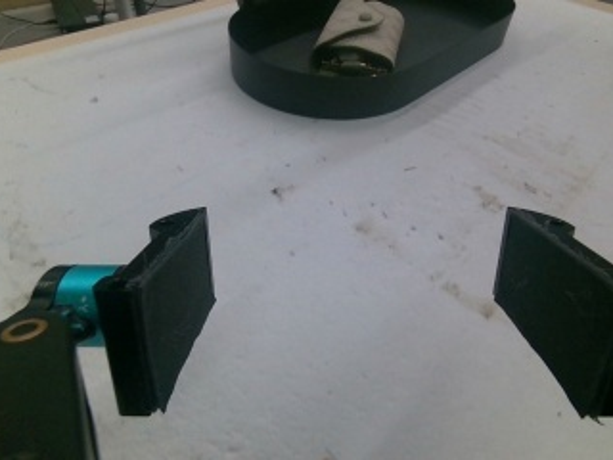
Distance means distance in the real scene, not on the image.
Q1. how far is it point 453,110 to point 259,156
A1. approximately 14.6 centimeters

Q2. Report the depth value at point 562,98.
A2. approximately 31.4 centimeters

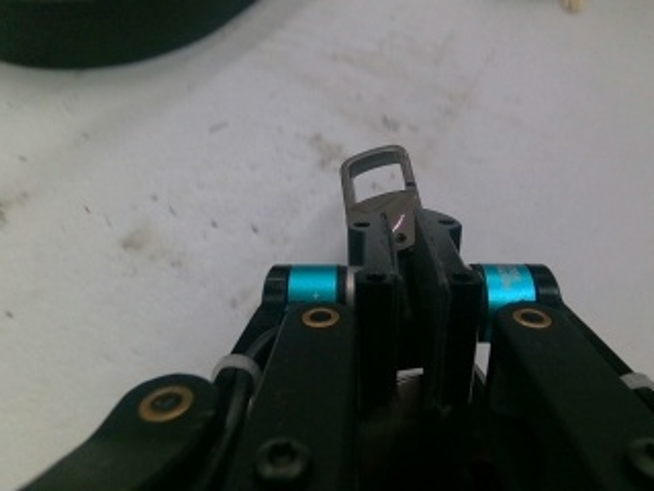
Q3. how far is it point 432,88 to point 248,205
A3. approximately 10.1 centimeters

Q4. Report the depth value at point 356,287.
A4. approximately 8.4 centimeters

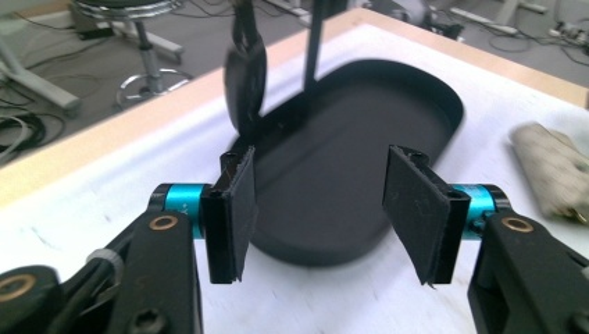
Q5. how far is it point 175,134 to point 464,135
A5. approximately 31.4 centimeters

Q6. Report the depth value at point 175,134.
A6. approximately 30.5 centimeters

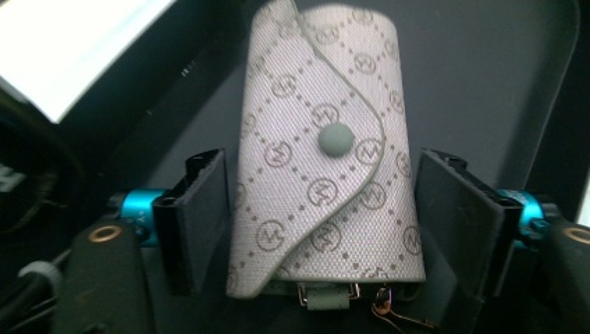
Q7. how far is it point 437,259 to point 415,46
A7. approximately 9.7 centimeters

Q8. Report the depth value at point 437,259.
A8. approximately 10.7 centimeters

